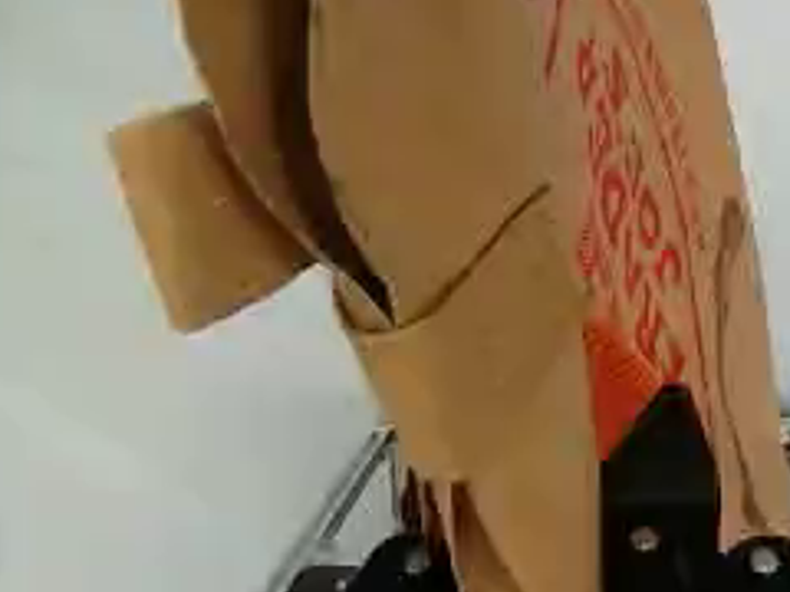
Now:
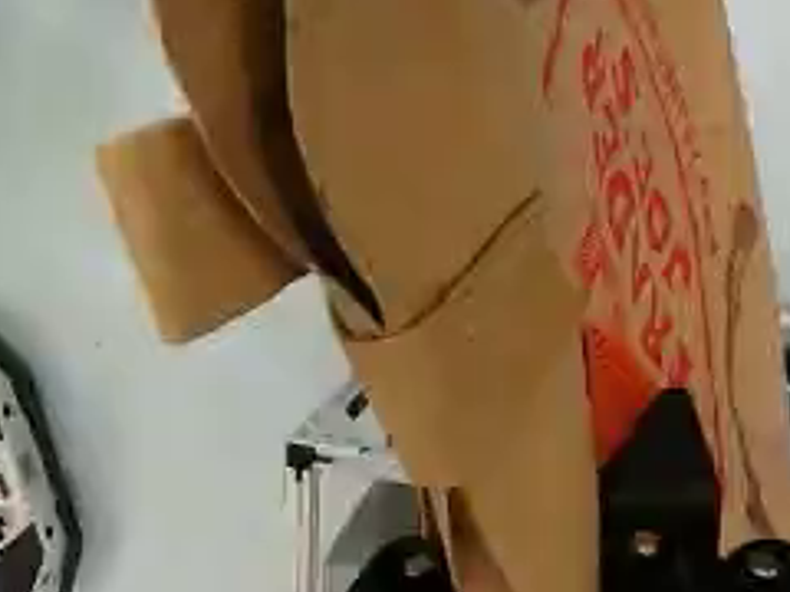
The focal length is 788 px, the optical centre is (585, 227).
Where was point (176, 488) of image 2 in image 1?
out of view
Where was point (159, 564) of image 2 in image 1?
out of view
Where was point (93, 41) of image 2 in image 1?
out of view
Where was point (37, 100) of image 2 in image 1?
out of view
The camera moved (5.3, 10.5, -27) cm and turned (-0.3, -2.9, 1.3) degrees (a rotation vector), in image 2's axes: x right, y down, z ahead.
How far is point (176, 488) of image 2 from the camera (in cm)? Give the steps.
In image 1: out of view, so can't triangulate
Depth ~ 131.1 cm
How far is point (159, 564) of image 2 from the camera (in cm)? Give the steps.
In image 1: out of view, so can't triangulate
Depth ~ 134.7 cm
